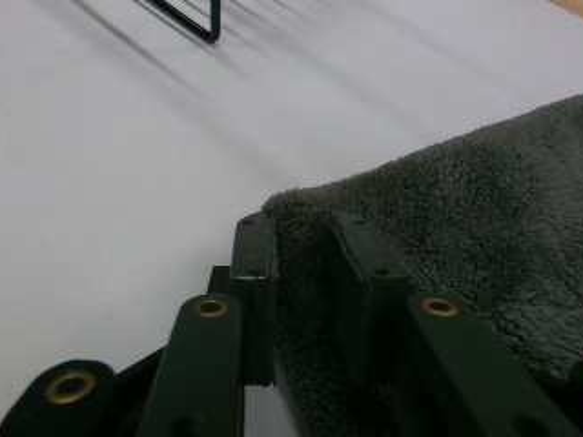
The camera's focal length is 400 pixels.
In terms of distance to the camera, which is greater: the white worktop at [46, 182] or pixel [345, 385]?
the white worktop at [46, 182]
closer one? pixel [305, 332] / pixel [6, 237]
pixel [305, 332]
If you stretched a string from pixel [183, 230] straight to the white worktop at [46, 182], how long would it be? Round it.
0.05 m
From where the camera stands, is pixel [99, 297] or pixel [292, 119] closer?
pixel [99, 297]
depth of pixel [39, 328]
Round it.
0.10 m
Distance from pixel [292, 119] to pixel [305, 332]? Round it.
0.09 m
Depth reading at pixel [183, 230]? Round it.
0.12 m
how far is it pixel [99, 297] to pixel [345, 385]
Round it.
0.07 m
